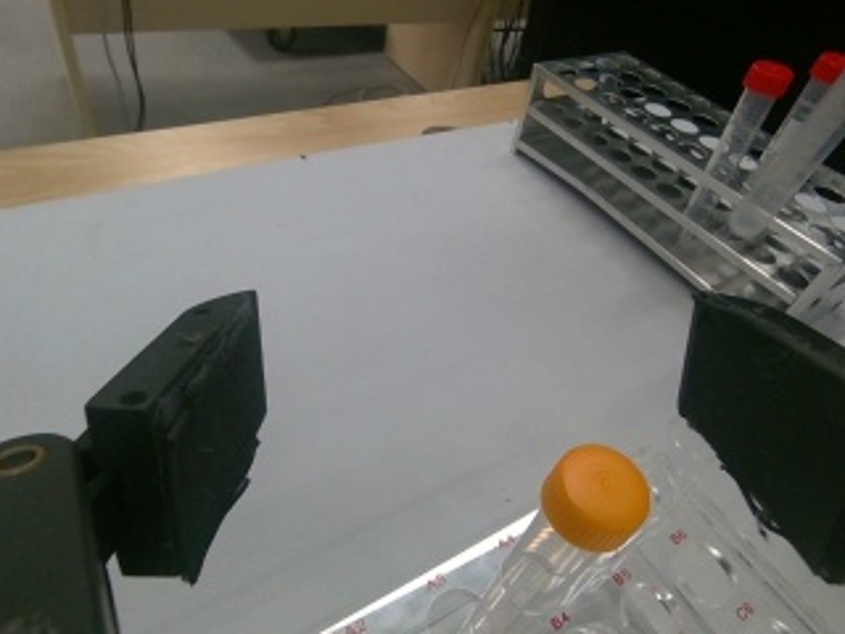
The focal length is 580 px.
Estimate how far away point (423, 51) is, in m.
2.098
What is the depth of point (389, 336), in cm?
30.8
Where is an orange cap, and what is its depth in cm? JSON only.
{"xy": [595, 484], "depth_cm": 12.2}
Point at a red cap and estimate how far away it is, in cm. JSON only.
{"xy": [769, 75], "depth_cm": 29.6}
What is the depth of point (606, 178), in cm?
41.9
